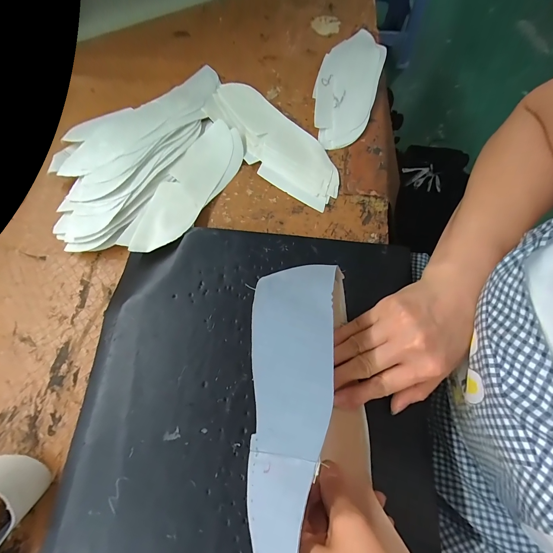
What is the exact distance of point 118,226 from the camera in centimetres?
32.1

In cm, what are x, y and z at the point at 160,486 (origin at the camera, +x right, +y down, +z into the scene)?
(-9.7, 17.6, 24.1)

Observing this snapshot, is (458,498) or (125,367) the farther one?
(458,498)

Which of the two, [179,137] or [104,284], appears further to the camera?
[179,137]

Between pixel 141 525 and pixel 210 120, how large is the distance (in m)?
0.44

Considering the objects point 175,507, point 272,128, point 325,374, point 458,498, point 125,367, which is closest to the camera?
point 325,374

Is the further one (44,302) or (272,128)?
(272,128)

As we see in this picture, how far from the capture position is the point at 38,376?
0.930 ft

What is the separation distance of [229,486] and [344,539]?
10.8cm

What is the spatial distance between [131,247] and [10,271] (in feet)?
0.48

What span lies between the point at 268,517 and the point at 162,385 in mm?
141

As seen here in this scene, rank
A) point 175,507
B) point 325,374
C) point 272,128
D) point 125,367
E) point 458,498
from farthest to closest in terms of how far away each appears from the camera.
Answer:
point 272,128 → point 458,498 → point 125,367 → point 175,507 → point 325,374

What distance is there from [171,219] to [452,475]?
420 millimetres

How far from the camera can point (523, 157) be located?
26.8 cm

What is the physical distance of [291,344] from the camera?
207mm

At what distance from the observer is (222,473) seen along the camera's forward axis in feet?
0.81

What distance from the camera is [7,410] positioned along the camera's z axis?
27.2 cm

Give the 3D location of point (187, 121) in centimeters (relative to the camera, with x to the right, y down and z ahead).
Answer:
(-11.7, -20.3, 37.6)

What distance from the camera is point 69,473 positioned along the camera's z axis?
24.4 centimetres

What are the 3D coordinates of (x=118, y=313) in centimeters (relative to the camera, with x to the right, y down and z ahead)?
(-15.8, 3.7, 28.8)

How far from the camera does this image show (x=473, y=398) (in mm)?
230

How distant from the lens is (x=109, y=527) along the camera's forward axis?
23.0 centimetres

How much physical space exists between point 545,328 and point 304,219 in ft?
0.81
